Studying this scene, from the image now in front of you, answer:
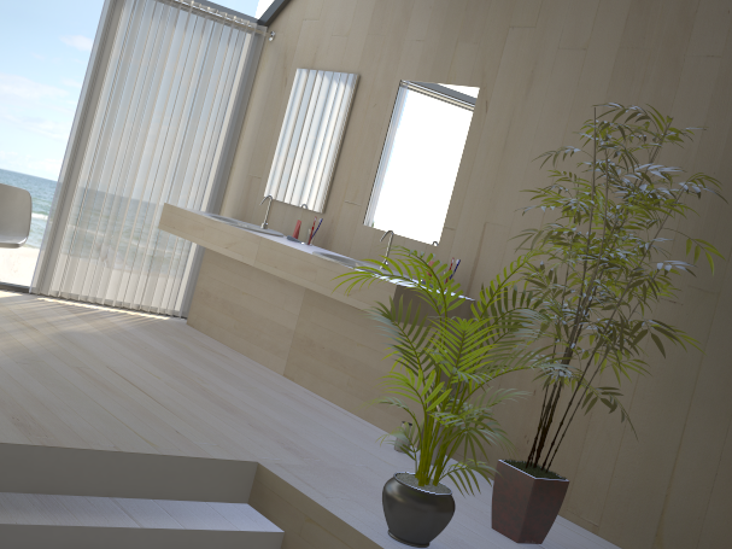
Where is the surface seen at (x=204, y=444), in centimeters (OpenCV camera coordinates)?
(-65, 68, 434)

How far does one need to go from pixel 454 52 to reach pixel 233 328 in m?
2.26

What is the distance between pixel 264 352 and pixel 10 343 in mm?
1749

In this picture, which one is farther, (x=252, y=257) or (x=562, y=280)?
(x=252, y=257)

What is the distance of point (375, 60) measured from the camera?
6333 millimetres

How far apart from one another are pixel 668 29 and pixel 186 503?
9.51ft

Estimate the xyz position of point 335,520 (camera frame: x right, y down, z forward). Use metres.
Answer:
(-0.11, 0.87, 3.90)

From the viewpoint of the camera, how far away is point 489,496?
4833mm

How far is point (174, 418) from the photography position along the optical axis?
4624 mm

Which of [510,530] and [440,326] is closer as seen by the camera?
[440,326]

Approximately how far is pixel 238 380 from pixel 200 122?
6.80 ft

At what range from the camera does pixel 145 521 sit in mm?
3782

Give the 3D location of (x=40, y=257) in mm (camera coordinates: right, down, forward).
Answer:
(-2044, -101, 6584)

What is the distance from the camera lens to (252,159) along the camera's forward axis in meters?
7.18

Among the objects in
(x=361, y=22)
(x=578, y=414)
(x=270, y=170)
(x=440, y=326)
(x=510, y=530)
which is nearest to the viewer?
(x=440, y=326)

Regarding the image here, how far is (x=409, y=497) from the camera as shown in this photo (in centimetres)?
373

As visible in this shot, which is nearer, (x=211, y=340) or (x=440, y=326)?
(x=440, y=326)

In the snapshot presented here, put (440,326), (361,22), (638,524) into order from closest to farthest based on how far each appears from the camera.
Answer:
(440,326), (638,524), (361,22)

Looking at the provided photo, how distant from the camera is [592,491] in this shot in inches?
187

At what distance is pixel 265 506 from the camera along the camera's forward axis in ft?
13.9

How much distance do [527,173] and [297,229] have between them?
1.66 metres

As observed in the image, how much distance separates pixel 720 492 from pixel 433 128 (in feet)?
8.06

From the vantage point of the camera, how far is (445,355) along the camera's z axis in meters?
3.73
